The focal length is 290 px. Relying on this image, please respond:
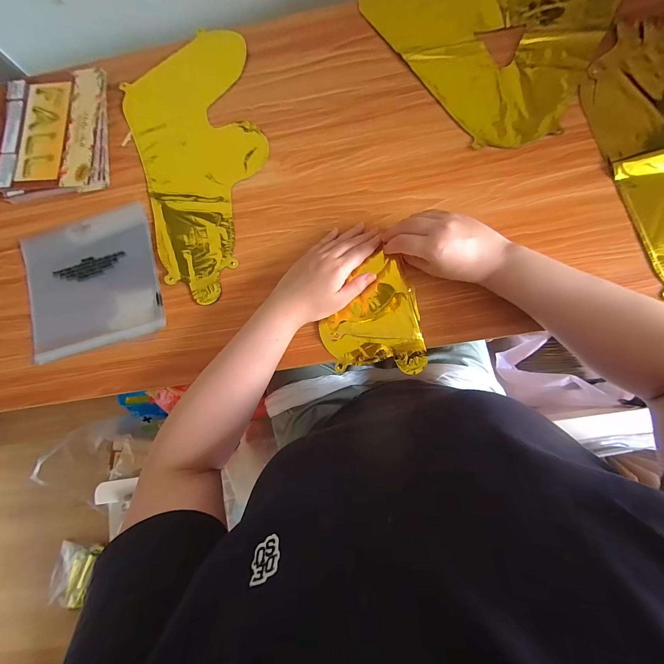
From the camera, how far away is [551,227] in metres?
0.386

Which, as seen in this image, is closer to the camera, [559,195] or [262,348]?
[262,348]

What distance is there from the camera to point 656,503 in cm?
16.1

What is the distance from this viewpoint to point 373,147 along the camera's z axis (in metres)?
0.423

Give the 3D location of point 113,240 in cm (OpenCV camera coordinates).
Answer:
(-32.5, -13.6, 43.7)

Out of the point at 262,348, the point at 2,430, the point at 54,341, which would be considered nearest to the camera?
the point at 262,348

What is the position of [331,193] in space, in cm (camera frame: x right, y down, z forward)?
(0.0, -20.1, 42.5)

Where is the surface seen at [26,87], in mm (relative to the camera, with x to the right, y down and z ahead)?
(-479, -384, 460)

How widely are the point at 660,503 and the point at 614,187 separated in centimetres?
40.3

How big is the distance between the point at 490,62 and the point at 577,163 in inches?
7.68

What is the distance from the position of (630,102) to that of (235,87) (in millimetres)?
559

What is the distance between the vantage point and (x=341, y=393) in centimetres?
60.7

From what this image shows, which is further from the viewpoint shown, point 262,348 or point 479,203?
point 479,203

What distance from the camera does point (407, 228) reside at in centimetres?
33.9

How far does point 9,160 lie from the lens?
449mm

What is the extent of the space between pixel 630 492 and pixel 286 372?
54.8 cm

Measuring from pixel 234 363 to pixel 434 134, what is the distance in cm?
41.4

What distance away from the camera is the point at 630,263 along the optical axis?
0.373m

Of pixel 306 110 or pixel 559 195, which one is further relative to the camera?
pixel 306 110

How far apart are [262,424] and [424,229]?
611 mm

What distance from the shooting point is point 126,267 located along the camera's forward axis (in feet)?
1.445

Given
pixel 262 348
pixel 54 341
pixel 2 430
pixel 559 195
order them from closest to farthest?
pixel 262 348
pixel 559 195
pixel 54 341
pixel 2 430

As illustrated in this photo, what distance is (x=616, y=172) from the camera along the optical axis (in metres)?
0.388
